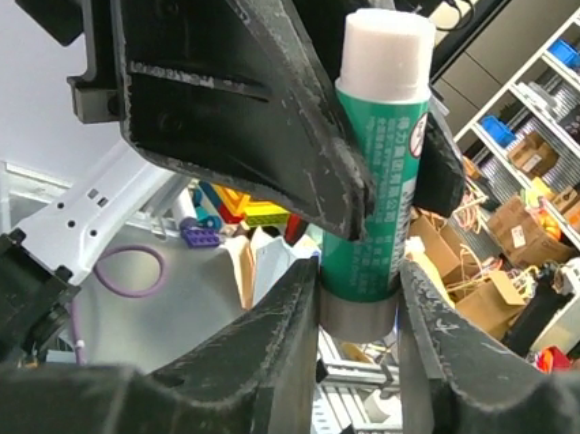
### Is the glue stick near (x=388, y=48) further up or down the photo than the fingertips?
Up.

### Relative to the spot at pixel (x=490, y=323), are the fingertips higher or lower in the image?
Higher.

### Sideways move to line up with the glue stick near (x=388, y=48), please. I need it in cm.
0.7 cm right.

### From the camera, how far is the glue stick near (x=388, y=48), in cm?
10.9 cm.

